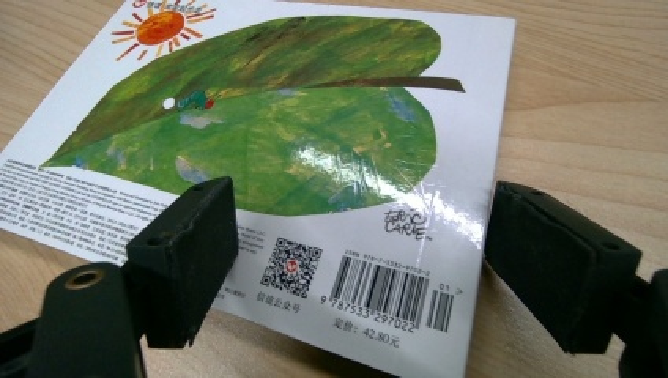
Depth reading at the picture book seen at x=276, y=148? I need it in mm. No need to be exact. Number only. 112
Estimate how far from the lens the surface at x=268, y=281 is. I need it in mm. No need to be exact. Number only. 92
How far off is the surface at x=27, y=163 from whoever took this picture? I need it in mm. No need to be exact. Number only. 142
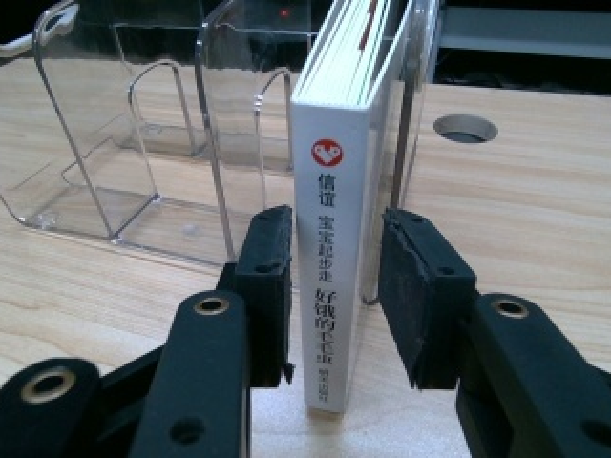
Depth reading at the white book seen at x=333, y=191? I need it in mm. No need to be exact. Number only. 87
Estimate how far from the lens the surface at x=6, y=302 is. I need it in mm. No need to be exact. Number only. 222
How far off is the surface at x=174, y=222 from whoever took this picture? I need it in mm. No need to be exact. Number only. 262
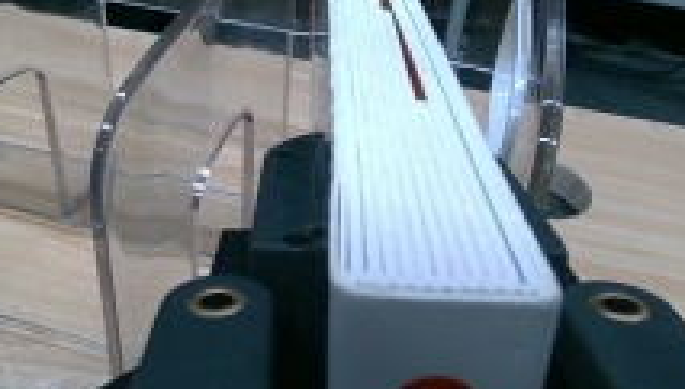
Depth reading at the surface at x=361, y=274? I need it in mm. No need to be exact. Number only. 65
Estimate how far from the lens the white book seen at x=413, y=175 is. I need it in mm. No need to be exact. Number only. 79
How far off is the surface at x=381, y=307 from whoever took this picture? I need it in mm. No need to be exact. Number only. 64
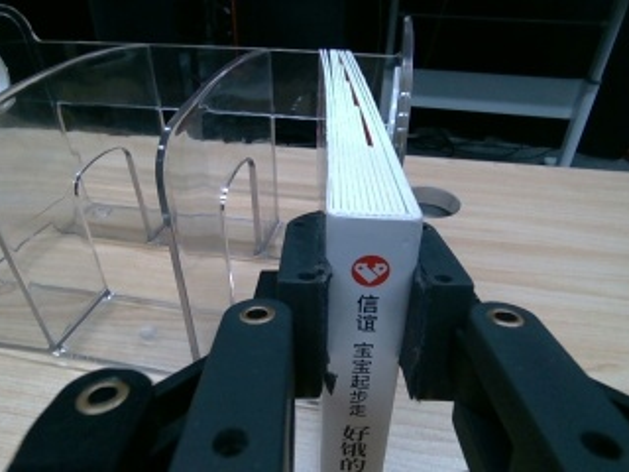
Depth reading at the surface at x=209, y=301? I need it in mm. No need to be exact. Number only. 193
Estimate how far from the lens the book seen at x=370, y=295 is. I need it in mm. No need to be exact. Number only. 82
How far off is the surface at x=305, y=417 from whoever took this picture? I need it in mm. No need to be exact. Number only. 194
